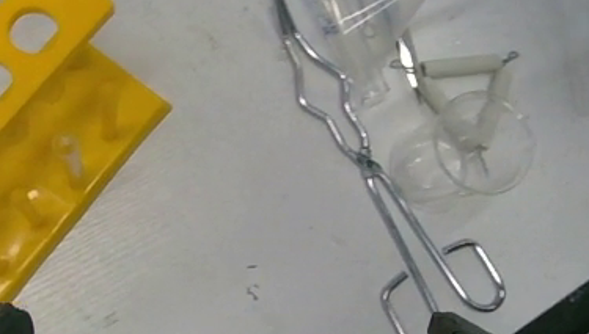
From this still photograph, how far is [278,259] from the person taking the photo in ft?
1.325

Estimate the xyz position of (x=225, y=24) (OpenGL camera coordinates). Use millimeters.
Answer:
(-43, 87, -430)

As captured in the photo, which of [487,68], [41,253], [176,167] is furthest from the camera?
[487,68]

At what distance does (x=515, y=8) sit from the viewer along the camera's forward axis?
0.482m

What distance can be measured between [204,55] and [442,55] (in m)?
0.155

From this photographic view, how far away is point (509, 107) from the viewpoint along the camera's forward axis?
464 mm

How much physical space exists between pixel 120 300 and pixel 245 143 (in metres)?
0.120

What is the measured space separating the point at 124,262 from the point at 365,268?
0.144 meters

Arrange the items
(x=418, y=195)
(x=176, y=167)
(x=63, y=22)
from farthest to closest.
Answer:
1. (x=418, y=195)
2. (x=176, y=167)
3. (x=63, y=22)

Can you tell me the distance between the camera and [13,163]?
0.367 m

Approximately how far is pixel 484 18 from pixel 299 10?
0.127 metres

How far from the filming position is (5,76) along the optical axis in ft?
1.002

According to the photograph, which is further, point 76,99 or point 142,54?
point 142,54

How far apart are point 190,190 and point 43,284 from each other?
0.100 metres

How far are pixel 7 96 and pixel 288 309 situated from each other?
19.7 cm

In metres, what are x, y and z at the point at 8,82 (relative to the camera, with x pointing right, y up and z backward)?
(-0.130, 0.038, -0.305)

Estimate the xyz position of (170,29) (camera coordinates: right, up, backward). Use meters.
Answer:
(-0.076, 0.083, -0.421)

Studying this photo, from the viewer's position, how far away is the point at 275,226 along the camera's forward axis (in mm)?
408

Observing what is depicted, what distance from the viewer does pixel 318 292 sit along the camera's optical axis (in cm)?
40.5

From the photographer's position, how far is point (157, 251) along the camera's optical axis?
0.388 m

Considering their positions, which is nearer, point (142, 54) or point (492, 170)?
point (142, 54)

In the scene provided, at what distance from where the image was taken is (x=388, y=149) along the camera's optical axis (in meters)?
0.436

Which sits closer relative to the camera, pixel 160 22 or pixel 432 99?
pixel 160 22
